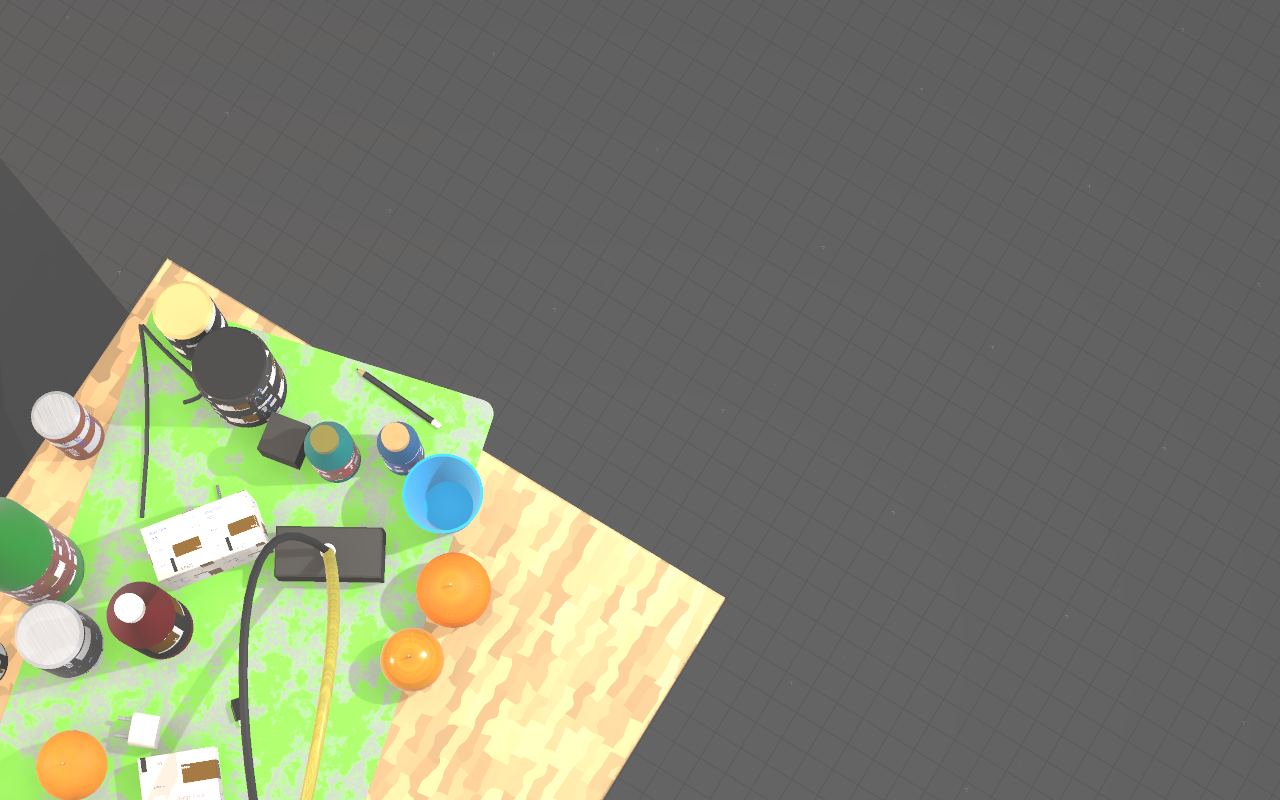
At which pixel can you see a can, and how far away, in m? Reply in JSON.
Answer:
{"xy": [186, 315], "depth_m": 2.692}

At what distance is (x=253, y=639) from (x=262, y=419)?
246 millimetres

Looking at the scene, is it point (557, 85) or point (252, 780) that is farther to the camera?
point (557, 85)

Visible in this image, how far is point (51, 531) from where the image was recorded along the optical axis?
2622 millimetres

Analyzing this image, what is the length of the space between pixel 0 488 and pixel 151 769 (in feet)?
3.441

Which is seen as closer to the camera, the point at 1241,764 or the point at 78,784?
the point at 78,784

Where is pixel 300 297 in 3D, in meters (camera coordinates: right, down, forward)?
(-0.522, -0.158, 3.795)

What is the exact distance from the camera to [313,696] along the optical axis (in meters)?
2.729

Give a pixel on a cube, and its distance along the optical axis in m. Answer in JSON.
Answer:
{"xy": [284, 440], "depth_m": 2.742}

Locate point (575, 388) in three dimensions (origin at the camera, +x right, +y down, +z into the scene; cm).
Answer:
(-9.9, -1.8, 376.7)

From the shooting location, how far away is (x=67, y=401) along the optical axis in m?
2.660

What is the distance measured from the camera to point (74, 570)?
8.887 ft

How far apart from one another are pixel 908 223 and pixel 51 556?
1661 mm

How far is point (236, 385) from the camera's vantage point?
265.2cm

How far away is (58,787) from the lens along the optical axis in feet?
8.684

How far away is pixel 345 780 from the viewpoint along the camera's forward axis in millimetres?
2711

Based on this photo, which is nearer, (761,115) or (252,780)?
(252,780)

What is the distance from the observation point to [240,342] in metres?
2.662

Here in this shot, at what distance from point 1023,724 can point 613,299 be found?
2.927ft
